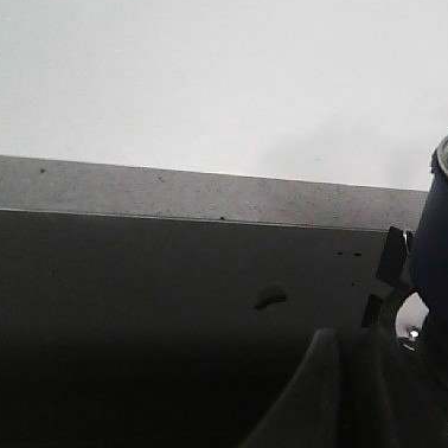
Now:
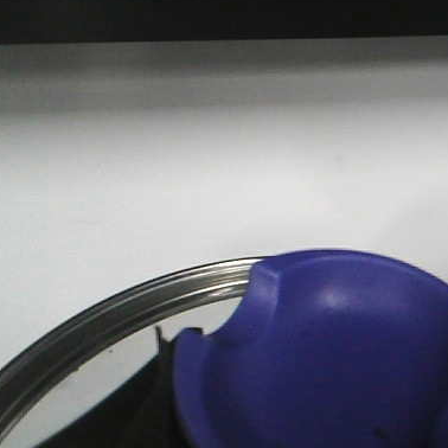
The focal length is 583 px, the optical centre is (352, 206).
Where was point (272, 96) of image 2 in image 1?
out of view
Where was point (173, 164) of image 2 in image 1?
out of view
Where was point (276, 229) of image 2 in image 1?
out of view
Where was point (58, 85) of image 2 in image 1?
out of view
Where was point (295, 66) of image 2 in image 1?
out of view
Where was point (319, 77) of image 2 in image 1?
out of view
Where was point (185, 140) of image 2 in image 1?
out of view
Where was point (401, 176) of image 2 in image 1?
out of view
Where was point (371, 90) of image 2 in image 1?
out of view
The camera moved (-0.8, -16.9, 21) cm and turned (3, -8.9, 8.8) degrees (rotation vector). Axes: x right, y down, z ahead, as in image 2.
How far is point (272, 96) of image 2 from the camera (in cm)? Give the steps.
In image 1: out of view, so can't triangulate
Estimated depth ≈ 28.2 cm
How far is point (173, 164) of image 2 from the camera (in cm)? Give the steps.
In image 1: out of view, so can't triangulate
Estimated depth ≈ 28.6 cm
